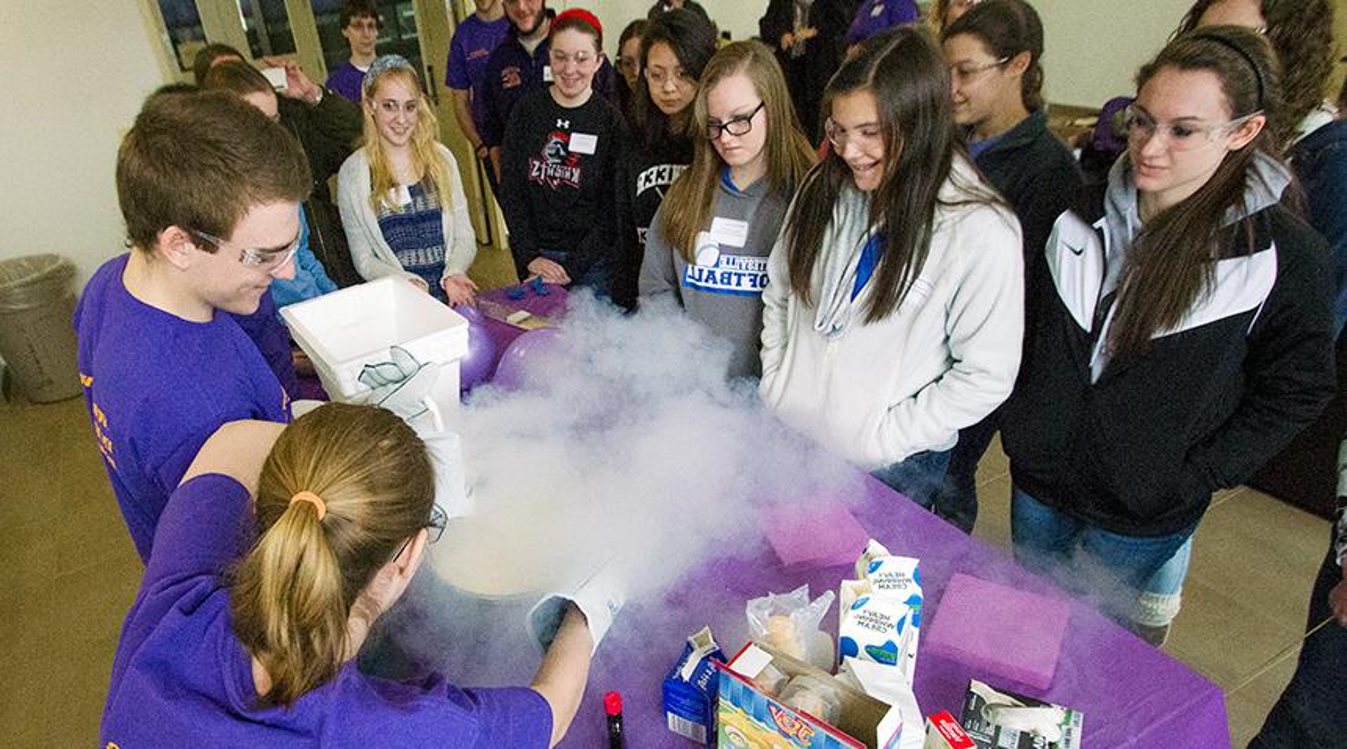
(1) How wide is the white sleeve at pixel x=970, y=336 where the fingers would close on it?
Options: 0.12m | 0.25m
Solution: 0.12m
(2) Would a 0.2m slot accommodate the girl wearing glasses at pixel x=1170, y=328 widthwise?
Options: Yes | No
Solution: No
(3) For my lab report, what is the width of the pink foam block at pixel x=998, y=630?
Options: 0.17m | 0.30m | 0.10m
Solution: 0.17m
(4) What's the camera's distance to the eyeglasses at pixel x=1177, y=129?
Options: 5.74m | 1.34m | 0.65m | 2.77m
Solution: 1.34m
